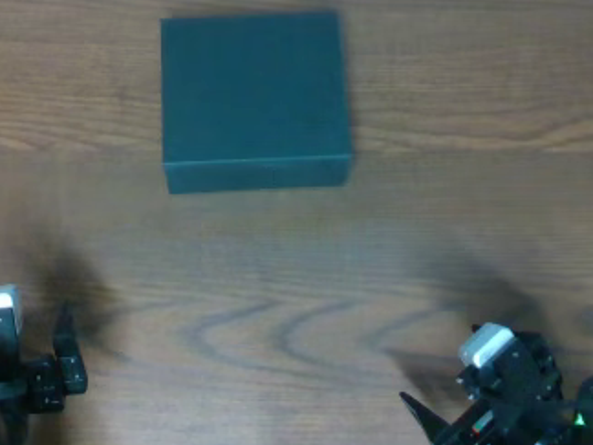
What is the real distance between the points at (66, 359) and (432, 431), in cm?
32.5
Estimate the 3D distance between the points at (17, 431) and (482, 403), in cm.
38.9
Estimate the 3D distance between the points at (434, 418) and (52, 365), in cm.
33.3
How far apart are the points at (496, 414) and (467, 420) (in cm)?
2.5
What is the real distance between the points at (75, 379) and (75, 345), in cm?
3.9
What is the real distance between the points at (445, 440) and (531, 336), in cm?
12.7
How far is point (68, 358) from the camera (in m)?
0.742
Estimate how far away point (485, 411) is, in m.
0.706
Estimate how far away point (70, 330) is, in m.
0.745
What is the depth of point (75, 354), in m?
0.742
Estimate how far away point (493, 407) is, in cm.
70.6
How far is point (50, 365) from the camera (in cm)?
71.2
